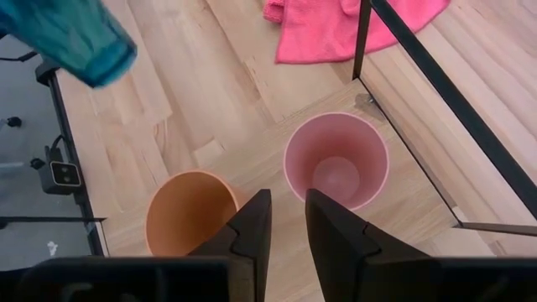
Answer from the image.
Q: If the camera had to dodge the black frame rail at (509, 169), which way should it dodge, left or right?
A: left
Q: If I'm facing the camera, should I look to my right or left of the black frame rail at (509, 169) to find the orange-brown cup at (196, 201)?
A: right
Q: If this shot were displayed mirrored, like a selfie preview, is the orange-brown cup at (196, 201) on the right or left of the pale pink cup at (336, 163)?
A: right
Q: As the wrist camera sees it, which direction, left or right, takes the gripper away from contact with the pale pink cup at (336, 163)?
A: left
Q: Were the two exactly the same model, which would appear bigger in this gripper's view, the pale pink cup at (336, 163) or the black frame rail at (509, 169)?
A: the black frame rail
